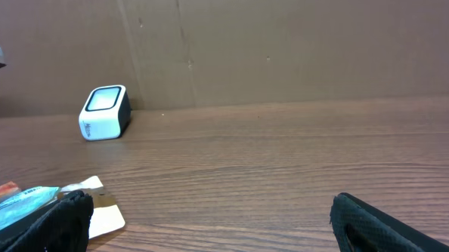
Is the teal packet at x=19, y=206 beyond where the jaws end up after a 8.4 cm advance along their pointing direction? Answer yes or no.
Yes.

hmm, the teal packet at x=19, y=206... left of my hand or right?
That's left.

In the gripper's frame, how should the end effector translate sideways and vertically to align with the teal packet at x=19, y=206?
Shift 25.3 cm to the left and 16.4 cm down.

